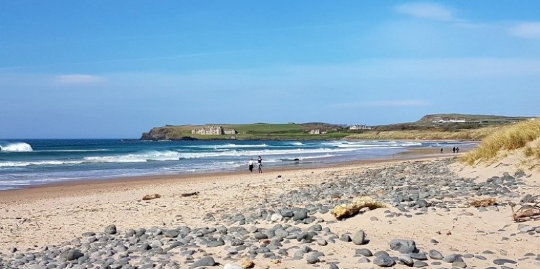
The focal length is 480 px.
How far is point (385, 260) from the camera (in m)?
5.492
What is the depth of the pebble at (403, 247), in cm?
599.6
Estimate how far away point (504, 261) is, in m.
5.402
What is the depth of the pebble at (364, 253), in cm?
589.5
